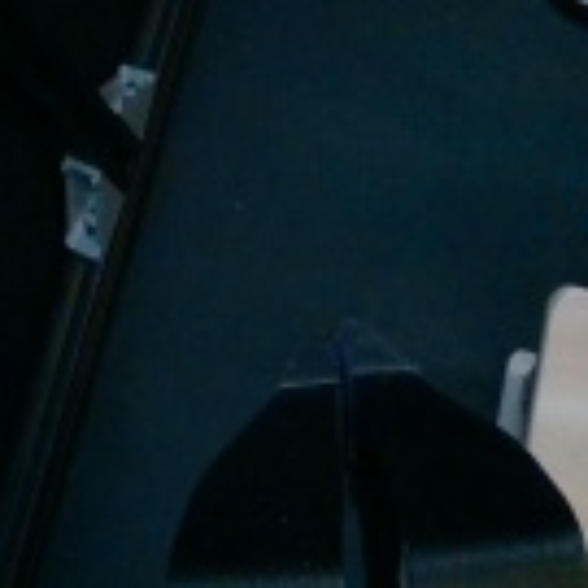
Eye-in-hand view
Does the surface at 494,324 fall at a range of less than 20 cm from the camera? Format: JSON
Answer:
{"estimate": false}
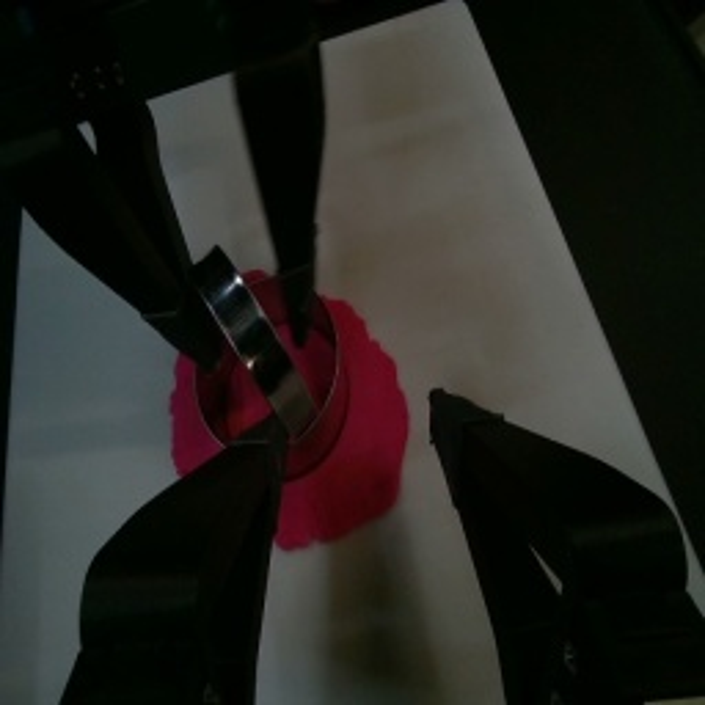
Does the metal cutter at 243,320 fall at a range of less than 20 cm from the camera? Format: JSON
Answer:
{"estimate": true}
